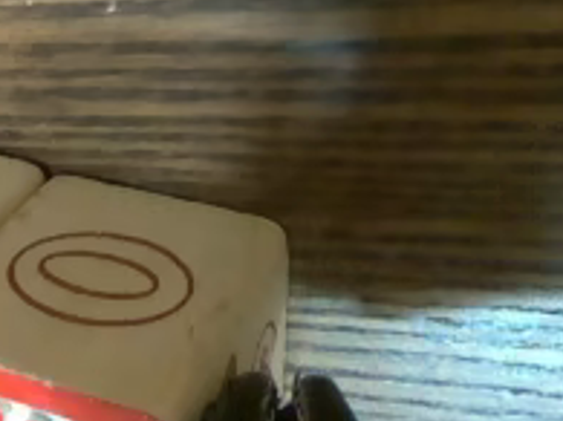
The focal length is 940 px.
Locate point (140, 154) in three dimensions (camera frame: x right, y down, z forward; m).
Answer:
(-0.016, -0.007, 0.107)

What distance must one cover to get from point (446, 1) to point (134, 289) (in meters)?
0.04

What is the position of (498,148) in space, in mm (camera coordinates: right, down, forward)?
(21, -6, 92)

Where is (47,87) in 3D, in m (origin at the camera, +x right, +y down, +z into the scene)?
(-0.027, -0.014, 0.107)

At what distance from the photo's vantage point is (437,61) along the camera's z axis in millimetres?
89

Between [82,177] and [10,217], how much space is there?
11mm

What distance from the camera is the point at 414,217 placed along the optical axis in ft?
0.33

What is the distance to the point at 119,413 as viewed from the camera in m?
0.08

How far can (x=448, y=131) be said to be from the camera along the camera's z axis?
3.63 inches

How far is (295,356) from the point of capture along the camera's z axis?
0.380 feet

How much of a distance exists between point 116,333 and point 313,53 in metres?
0.03

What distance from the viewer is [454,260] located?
0.10 metres

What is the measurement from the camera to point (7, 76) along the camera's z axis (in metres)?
0.11

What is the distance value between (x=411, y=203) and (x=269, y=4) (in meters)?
0.03

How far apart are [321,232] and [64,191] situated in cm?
3.0

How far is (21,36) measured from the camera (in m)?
0.10

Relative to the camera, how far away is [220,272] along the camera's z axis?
9.8cm
